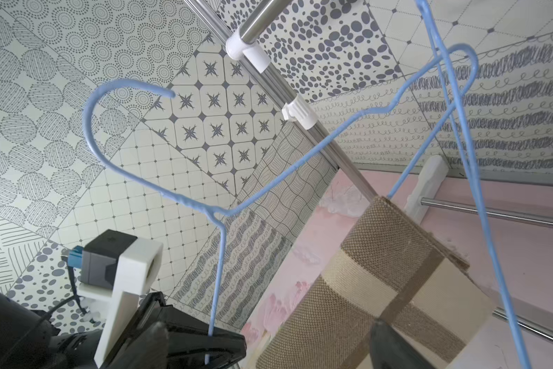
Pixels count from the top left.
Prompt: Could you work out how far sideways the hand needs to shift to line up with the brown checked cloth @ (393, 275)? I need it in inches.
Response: Right: 4.2 in.

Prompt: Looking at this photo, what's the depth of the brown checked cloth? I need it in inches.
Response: Approximately 7.8 in.

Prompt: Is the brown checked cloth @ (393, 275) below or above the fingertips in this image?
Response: Above.

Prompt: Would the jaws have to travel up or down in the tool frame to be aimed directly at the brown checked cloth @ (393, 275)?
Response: Down.

